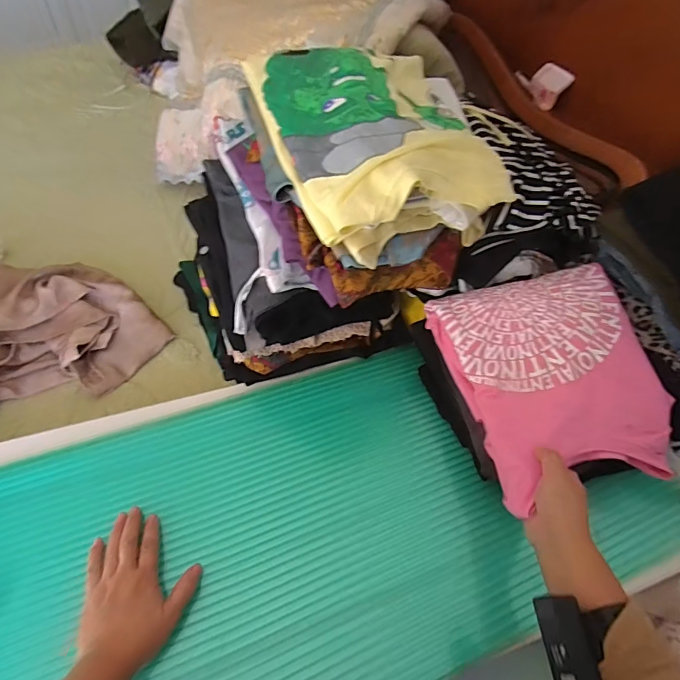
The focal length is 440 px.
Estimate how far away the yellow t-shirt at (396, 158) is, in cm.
56.4
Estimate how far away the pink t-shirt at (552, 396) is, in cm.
57.2
